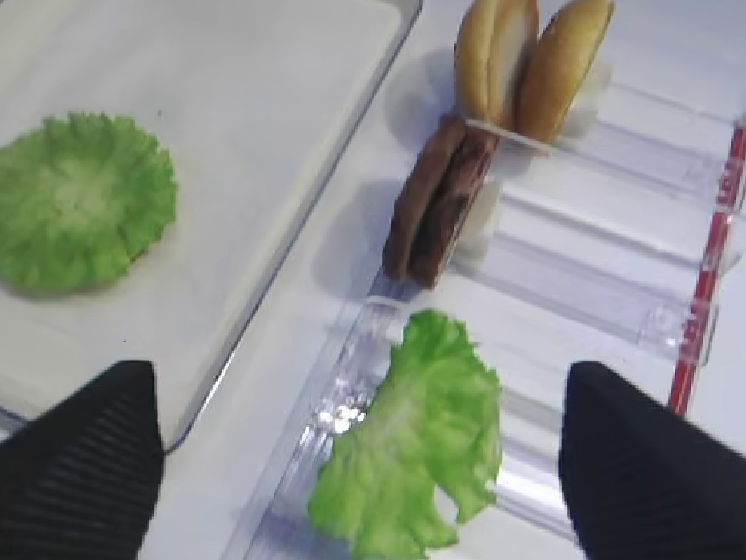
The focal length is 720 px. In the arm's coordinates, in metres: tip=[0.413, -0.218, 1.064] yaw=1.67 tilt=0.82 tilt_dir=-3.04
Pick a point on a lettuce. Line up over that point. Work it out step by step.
Lettuce: at (427, 437)
Spot straight below the gripper: (364, 511)
Offset right in the picture: about 0.026 m
Offset up in the picture: about 0.028 m
Picture right, in the arm's axes = (cos(yaw), sin(yaw)) = (cos(1.67), sin(1.67)) = (-0.099, 0.995)
Picture up, in the arm's axes = (-sin(yaw), cos(yaw)) = (-0.995, -0.099)
Move = offset right * picture right + offset up * picture up = 0.026 * (-0.099, 0.995) + 0.028 * (-0.995, -0.099) = (-0.030, 0.023) m
New position = tip + move = (0.413, -0.218) + (-0.030, 0.023) = (0.383, -0.195) m
Distance to move = sqrt((-0.030)^2 + 0.023^2) = 0.038 m
Lined up before the move (within 0.02 m)? 0.038 >= 0.02, so no
